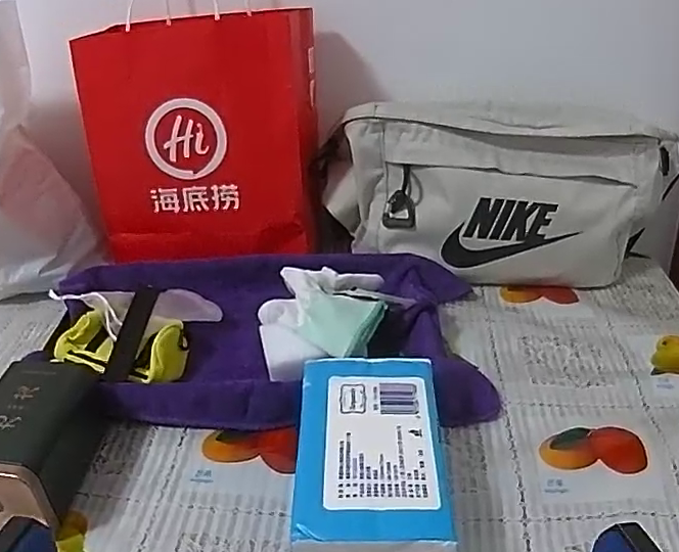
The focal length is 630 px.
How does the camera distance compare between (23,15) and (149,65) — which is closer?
(149,65)

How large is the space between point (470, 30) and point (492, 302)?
312mm

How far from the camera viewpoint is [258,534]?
0.375m

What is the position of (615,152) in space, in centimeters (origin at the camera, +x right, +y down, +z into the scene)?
(28.6, -13.3, 60.6)

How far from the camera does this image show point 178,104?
23.31 inches

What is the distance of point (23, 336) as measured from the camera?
581 mm

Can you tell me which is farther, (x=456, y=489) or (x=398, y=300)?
(x=398, y=300)

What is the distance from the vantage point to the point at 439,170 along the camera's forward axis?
0.605 meters

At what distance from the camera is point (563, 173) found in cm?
60.2

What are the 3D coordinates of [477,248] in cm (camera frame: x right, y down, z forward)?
(13.6, -2.8, 61.6)

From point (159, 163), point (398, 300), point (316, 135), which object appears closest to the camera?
point (398, 300)

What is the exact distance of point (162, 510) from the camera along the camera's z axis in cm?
39.0

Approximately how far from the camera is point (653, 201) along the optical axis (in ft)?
2.051

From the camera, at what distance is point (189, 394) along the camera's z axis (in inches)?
17.60

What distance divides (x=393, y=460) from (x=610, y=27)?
1.929ft

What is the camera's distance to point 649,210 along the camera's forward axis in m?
0.619

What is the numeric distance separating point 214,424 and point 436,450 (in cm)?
17.7

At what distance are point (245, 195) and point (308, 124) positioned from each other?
0.099 m

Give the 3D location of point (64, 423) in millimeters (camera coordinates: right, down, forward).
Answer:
(-186, 97, 388)

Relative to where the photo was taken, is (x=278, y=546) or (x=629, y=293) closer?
(x=278, y=546)

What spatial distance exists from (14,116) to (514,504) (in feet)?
1.894

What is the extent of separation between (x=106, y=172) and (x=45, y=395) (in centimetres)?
30.5

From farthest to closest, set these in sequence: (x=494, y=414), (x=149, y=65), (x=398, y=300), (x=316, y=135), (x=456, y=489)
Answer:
(x=316, y=135), (x=149, y=65), (x=398, y=300), (x=494, y=414), (x=456, y=489)
